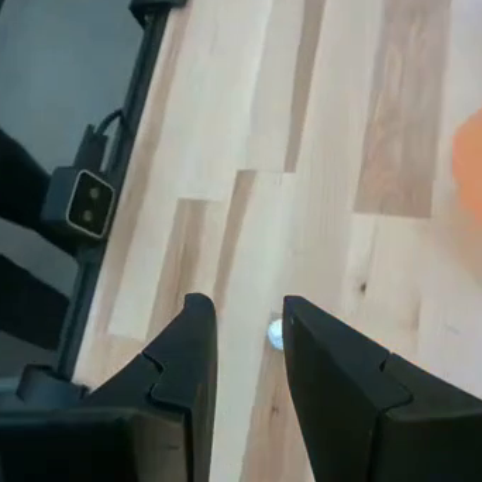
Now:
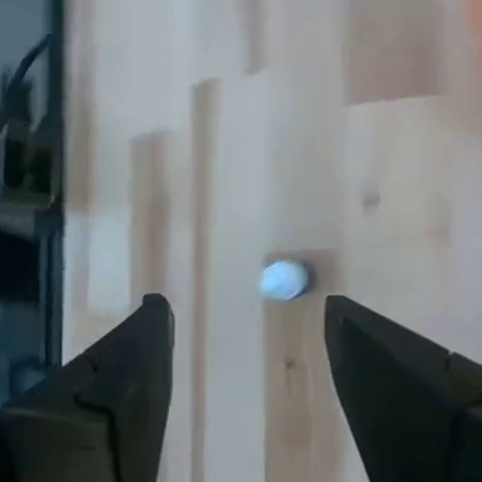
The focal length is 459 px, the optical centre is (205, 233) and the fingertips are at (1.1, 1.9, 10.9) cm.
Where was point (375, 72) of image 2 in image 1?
[378, 192]
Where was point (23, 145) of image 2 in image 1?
[94, 183]
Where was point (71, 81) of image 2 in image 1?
[136, 143]
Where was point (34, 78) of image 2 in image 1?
[109, 135]
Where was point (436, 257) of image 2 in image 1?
[405, 343]
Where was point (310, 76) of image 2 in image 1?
[329, 184]
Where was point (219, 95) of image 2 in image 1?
[256, 182]
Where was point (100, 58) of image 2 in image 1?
[165, 131]
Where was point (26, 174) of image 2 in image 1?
[87, 209]
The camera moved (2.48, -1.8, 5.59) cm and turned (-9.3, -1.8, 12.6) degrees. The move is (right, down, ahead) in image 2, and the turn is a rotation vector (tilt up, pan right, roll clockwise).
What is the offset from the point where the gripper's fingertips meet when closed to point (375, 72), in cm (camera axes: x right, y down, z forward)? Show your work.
In image 1: (378, 192)
Lens distortion: small
Without the rotation = (378, 192) rotated by (9.3, 1.8, -12.6) degrees = (379, 74)
Disparity in x = 379 − 375 = 4 px, too small to triangulate
Depth by eye ≈ 22.4 cm
Right of the camera = (x − centre x) × depth ÷ focal length = (375 − 205) × 22.4 ÷ 459 = 8.3 cm
Down from the camera = (y − centre y) × depth ÷ focal length = (72 − 233) × 22.4 ÷ 459 = -7.9 cm
Offset = (right, down, depth) − fingertips = (8.3, -7.9, 22.4) − (1.1, 1.9, 10.9) = (7.2, -9.8, 11.5) cm
Between the fingers? no
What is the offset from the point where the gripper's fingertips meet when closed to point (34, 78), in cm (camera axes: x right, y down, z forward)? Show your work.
In image 1: (109, 135)
Lens distortion: small
Without the rotation = (109, 135) rotated by (9.3, 1.8, -12.6) degrees = (92, 78)
Disparity in x = 92 − 34 = 58 px
Pixels from centre = 92 − 205 = -113 px
Depth = (focal length × move right − pixels from centre × move ahead) ÷ disparity = (459 × 2.48 − (-113) × 5.59) ÷ 58 = (1138.32 − (-631.67)) ÷ 58 = 1769.99 ÷ 58 = 30.5 cm
Right of the camera ≈ -11.5 cm
Down from the camera ≈ -10.4 cm
Offset = (right, down, depth) − fingertips = (-11.5, -10.4, 30.5) − (1.1, 1.9, 10.9) = (-12.6, -12.3, 19.6) cm
Between the fingers? no
